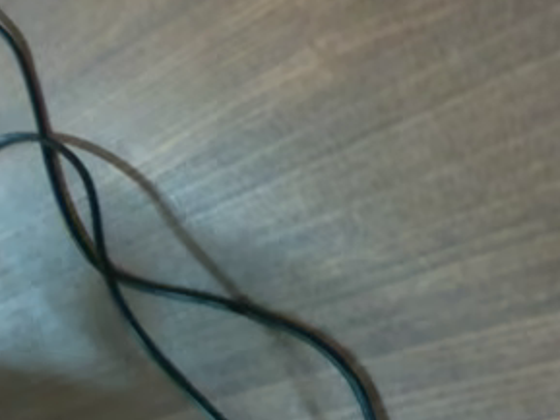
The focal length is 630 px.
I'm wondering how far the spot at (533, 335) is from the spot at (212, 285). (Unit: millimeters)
105 millimeters
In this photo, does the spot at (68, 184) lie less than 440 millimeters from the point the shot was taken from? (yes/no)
Yes
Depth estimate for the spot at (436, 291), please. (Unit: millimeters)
189 millimeters
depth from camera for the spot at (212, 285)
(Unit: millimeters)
221 millimeters
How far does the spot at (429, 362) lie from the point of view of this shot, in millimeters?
189 millimeters
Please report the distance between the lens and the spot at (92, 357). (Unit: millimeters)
243 millimeters
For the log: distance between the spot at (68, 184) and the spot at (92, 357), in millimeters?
68 millimeters
